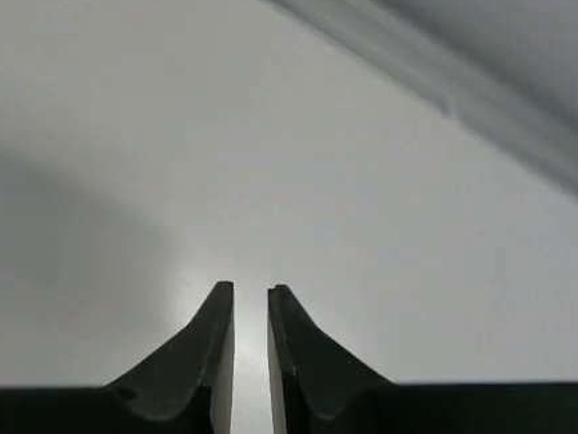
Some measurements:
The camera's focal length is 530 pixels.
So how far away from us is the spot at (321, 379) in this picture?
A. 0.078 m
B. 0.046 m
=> A. 0.078 m
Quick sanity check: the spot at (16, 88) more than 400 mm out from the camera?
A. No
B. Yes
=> A. No
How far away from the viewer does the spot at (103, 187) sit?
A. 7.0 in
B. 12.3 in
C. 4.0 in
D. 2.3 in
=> B. 12.3 in
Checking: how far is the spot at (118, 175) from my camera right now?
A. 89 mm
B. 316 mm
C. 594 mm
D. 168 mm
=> B. 316 mm
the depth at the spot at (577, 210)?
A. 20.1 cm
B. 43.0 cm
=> B. 43.0 cm
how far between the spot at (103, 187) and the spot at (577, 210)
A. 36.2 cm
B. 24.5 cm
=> A. 36.2 cm
